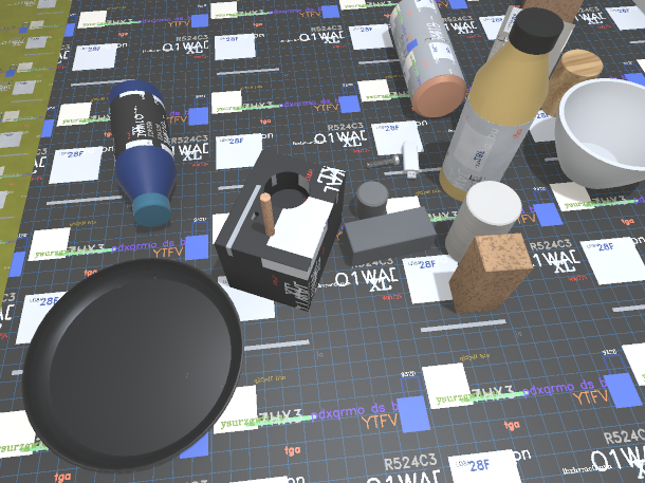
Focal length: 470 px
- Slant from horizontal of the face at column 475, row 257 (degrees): 89
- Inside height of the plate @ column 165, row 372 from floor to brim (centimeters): 1.5
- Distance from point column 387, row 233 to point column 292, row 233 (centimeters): 9.3
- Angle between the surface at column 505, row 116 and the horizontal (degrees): 90
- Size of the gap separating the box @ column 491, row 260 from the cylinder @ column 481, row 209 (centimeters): 1.2
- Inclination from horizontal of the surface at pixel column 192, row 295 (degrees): 1
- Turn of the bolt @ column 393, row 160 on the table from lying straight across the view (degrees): 14
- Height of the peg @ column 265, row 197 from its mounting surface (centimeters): 4.2
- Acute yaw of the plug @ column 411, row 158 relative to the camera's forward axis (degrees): 1
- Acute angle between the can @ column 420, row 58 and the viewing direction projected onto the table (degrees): 8
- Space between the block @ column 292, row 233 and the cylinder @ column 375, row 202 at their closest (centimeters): 1.5
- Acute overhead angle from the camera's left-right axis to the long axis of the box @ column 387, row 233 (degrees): 15
